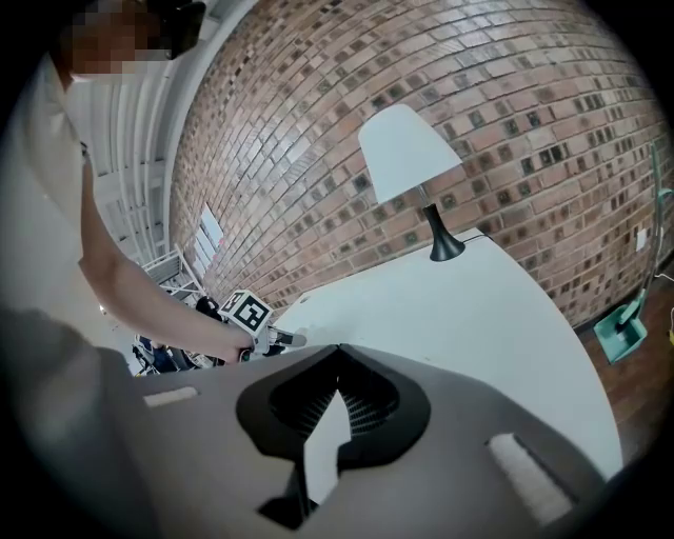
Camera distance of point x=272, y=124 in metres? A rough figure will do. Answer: About 0.49 m.
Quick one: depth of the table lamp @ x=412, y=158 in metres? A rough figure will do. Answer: About 0.24 m.
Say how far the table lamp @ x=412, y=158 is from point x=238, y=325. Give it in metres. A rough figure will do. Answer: About 0.44 m.
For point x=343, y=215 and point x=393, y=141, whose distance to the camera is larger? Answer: Point x=343, y=215.
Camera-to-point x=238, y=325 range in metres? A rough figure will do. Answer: About 0.25 m.
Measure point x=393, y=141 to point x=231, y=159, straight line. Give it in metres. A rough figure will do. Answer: About 0.84 m.
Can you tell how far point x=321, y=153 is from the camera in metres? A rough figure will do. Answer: About 0.48 m.
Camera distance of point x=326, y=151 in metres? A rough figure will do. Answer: About 0.47 m.
